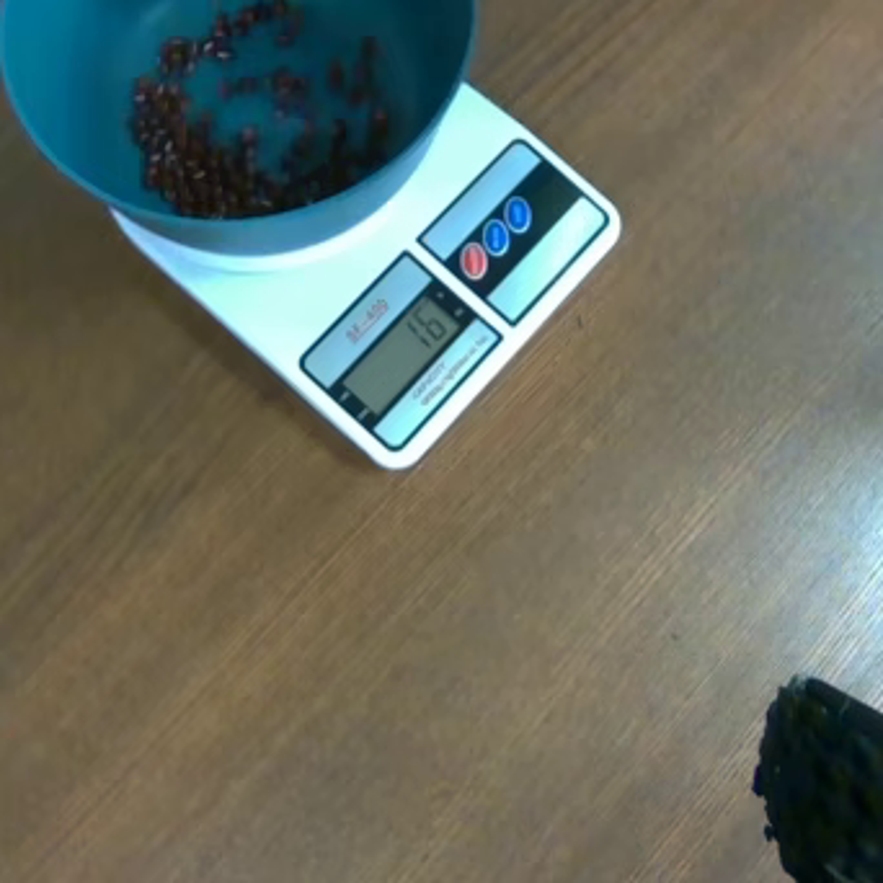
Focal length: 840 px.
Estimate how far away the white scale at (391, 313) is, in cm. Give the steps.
Actual span ≈ 15.3 cm
Edge pixels: (254, 350), (484, 99)
Span in pixels = √((484 - 254)² + (350 - 99)²) = 340 px
Distance from the camera = focal length × actual span / span in pixels = 840 × 15.3 / 340 = 37.8 cm
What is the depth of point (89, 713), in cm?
33.2
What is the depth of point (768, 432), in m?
0.36
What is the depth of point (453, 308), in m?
0.35
